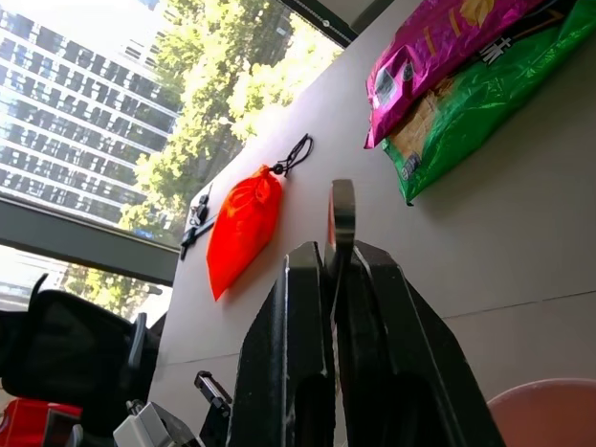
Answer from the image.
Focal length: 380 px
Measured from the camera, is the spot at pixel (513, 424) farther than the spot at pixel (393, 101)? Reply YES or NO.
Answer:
NO.
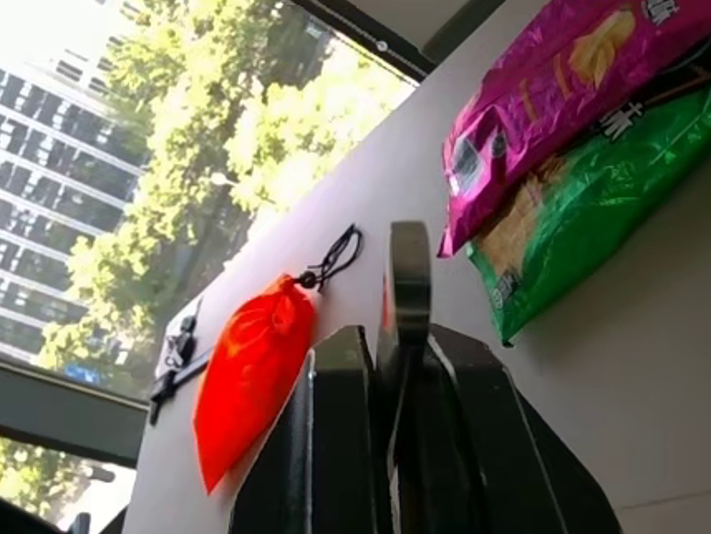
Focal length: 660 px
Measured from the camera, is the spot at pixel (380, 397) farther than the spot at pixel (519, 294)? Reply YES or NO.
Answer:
NO.
